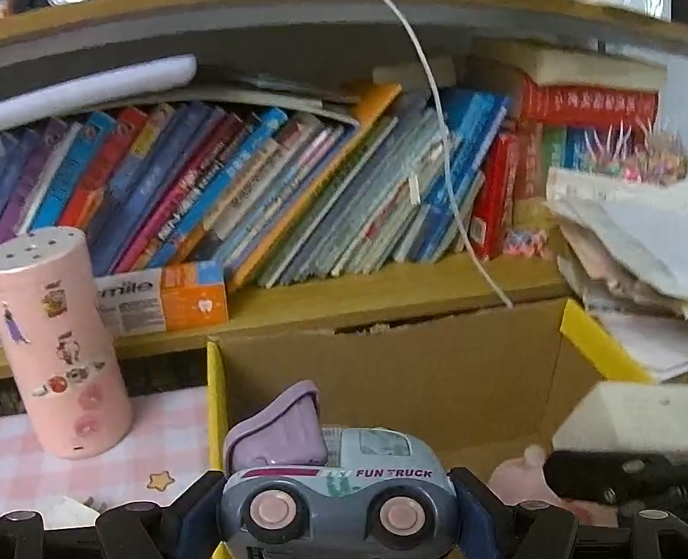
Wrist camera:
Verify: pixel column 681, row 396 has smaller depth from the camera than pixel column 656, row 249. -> Yes
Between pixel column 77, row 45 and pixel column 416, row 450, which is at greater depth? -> pixel column 77, row 45
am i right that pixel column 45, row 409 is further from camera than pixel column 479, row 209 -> No
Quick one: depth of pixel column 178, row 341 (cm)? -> 46.1
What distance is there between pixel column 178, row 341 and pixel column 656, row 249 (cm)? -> 41.9
